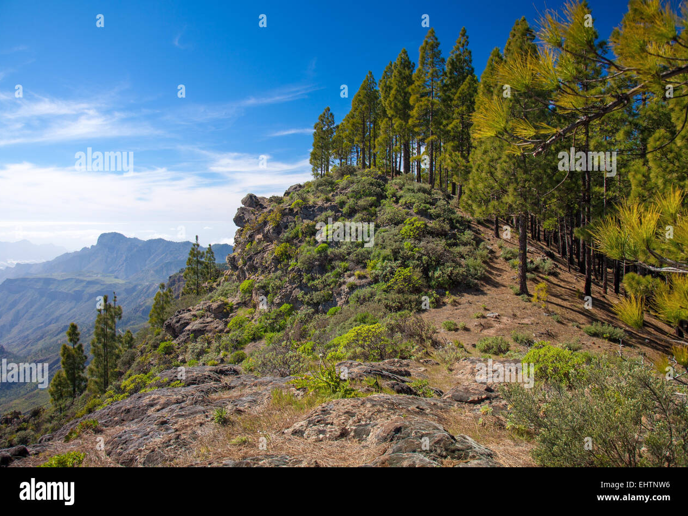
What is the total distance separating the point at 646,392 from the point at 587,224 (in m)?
14.3

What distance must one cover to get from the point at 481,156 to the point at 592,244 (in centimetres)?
783

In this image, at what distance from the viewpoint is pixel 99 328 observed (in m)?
35.5

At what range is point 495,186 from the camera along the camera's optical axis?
553 inches

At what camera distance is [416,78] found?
2673 centimetres

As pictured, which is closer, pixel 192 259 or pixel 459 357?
pixel 459 357

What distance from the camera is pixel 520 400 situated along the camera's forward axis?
395 cm

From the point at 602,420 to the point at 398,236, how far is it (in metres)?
14.9

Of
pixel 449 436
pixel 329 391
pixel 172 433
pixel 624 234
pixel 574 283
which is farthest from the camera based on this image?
pixel 574 283

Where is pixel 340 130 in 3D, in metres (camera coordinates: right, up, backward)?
(-0.53, 20.26, -45.68)

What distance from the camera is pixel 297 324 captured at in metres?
15.3

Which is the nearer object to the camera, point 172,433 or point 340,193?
point 172,433

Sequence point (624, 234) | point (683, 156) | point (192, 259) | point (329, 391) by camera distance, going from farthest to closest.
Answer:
point (192, 259) → point (683, 156) → point (329, 391) → point (624, 234)

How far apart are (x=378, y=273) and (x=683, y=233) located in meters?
13.1

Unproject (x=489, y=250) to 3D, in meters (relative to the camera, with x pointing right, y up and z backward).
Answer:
(9.47, 0.48, -18.69)

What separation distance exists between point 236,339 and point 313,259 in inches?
266

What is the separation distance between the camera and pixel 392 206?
21.5m

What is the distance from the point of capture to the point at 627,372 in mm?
3301

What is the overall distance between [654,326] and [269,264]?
2282 cm

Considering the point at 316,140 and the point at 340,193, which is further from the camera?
the point at 316,140

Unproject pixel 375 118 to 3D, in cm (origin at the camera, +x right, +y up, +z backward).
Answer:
(409, 1820, -3751)

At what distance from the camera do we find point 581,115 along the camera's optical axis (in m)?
3.47

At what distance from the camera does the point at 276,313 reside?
17918mm
